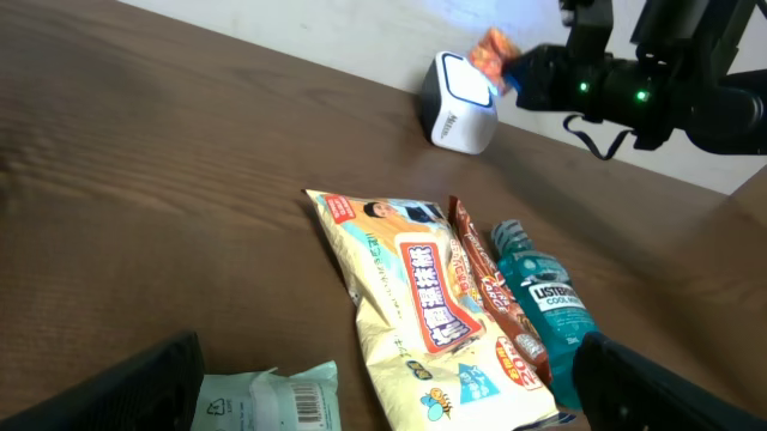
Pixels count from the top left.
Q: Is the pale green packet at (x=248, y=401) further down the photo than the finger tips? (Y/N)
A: Y.
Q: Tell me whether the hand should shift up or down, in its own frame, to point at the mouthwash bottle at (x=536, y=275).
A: Down.
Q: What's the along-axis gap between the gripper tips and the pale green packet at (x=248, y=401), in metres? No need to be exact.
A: About 0.06 metres.
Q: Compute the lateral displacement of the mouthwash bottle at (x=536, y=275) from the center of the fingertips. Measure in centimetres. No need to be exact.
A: Right 13 centimetres.
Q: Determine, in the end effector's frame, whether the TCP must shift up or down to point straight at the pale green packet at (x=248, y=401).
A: Down.
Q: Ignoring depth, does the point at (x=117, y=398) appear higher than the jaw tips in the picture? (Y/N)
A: N.
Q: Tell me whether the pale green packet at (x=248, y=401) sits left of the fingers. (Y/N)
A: Y.
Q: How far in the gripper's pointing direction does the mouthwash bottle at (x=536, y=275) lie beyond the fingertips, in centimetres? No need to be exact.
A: About 21 centimetres.
